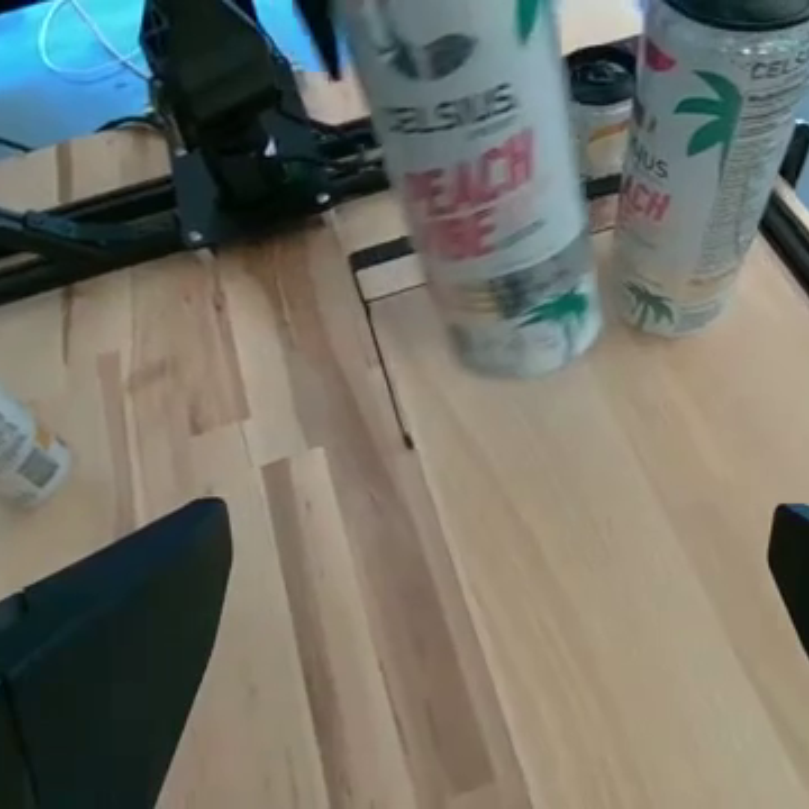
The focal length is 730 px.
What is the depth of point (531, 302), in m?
0.23
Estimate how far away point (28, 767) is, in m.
0.06
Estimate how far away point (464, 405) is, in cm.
33.3
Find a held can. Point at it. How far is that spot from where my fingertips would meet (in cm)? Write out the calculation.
Where the fingertips would meet: pixel (521, 528), depth ~ 10.9 cm
Held can: pixel (482, 180), depth ~ 20.1 cm
Forward = object depth - fingertip depth = 20.1 - 10.9 = 9.2 cm
Right of the fingertips ~ -0.2 cm
Down from the fingertips ~ -8.0 cm
Straight-line distance = sqrt(forward**2 + right**2 + down**2) = sqrt(9.2**2 + (-0.2)**2 + (-8.0)**2) = 12.2 cm
